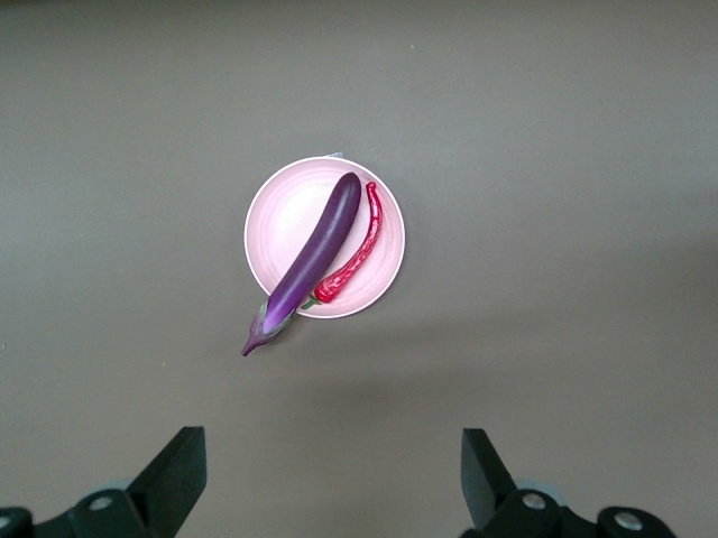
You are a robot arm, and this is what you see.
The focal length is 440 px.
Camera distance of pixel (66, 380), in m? 0.588 meters
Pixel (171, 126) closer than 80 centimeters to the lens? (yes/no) Yes
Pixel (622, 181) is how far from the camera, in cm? 53.3 centimeters
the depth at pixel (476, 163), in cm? 54.0 centimeters
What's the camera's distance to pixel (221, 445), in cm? 58.4 centimeters
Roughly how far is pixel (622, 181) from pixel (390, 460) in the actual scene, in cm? 46.1 centimeters
